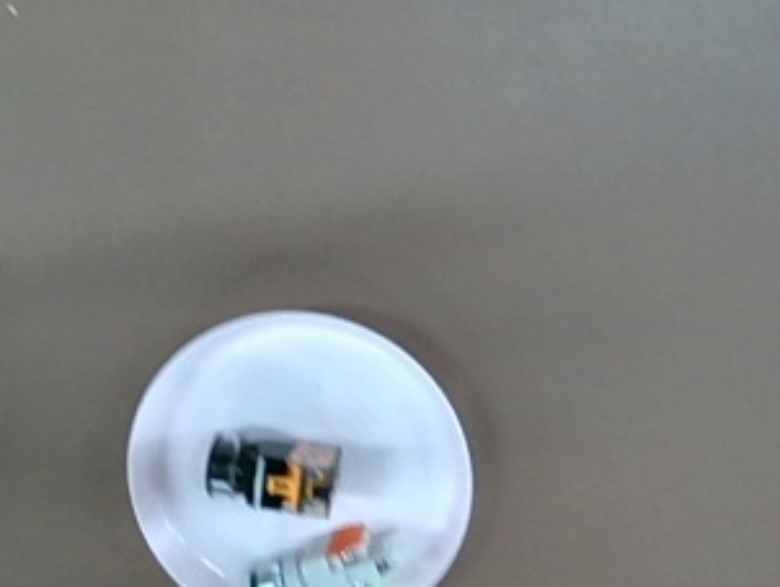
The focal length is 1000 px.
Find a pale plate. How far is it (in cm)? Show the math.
Location: (287, 376)
Edge pixels: (130, 477), (471, 477)
Span in the image = 471 − 130 = 341 px
True span ≈ 18.4 cm
Distance from the camera = focal length × true span / span in the image = 1000 × 18.4 / 341 = 54.0 cm
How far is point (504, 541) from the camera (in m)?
0.56
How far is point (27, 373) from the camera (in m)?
0.55
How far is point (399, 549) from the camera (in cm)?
54.6
